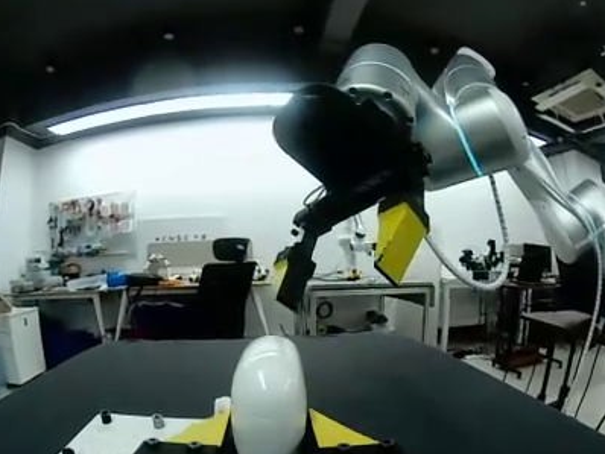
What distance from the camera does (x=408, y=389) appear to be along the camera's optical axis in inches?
14.05

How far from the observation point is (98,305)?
2300mm

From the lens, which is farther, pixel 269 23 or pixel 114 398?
pixel 269 23

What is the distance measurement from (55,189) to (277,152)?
8.579 ft

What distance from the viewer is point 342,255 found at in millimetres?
3000

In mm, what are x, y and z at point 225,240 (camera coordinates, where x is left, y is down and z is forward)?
(495, 82, 2042)

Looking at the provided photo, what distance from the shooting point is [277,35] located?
281.4 cm

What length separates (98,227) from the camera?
114.28 inches

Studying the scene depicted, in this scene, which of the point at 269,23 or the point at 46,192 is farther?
the point at 46,192

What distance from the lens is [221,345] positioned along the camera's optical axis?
1.913 ft

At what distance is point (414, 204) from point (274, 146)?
323.4 cm

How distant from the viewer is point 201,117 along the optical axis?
3.26 m

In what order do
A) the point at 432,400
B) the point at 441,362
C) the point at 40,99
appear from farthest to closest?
the point at 40,99 > the point at 441,362 > the point at 432,400

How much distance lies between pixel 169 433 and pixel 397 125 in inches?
14.34

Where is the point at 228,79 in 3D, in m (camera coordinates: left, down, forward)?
(0.686, -1.508, 2.923)

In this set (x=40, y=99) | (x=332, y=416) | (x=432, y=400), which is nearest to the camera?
(x=332, y=416)

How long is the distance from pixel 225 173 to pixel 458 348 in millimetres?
3058

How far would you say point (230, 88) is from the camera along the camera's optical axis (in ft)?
9.08

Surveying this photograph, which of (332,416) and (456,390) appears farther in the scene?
(456,390)

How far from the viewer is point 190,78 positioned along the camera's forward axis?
112.56 inches

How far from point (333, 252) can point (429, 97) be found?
106.43 inches

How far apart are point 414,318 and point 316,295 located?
102.6cm

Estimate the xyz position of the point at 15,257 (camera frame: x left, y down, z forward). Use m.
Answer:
(3.146, 0.138, 2.503)
